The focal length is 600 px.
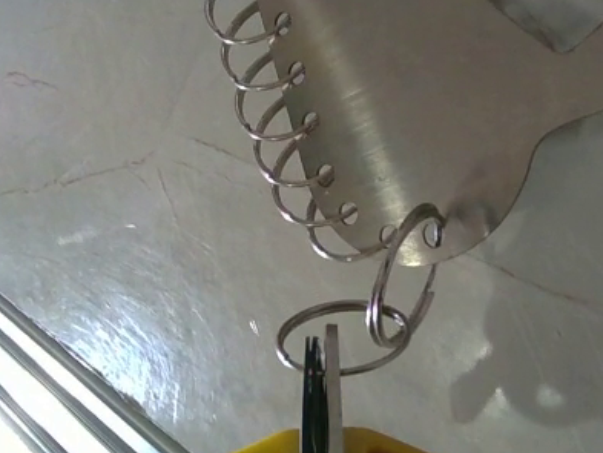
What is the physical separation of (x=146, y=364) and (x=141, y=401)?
0.048 feet

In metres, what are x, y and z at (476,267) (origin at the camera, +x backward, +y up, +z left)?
(-0.108, -0.007, -0.032)

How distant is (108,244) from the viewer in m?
0.188

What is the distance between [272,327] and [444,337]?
0.046 meters

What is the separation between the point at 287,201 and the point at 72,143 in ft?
0.298

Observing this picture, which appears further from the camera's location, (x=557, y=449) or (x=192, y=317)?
(x=192, y=317)

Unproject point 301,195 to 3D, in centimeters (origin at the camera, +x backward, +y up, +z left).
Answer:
(-13.2, 0.7, 0.0)

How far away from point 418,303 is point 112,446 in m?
0.144

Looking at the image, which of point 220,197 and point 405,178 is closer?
point 405,178

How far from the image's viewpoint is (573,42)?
3.56 inches

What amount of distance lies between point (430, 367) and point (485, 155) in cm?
4.3

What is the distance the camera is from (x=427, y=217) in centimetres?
10.5

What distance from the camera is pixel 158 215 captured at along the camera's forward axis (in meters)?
0.168

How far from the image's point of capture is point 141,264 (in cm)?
17.8

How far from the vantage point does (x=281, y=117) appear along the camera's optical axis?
132 millimetres

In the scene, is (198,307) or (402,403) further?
(198,307)

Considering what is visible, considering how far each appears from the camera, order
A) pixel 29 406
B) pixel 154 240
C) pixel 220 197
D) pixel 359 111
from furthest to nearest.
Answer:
pixel 29 406, pixel 154 240, pixel 220 197, pixel 359 111

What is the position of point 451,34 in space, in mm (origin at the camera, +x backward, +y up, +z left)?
(-103, 33, -26)

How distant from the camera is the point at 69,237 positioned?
20.3 centimetres

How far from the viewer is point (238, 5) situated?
134 millimetres

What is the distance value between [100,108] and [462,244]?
119 millimetres

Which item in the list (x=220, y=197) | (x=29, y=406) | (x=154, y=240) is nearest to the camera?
(x=220, y=197)

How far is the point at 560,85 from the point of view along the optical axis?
93 mm
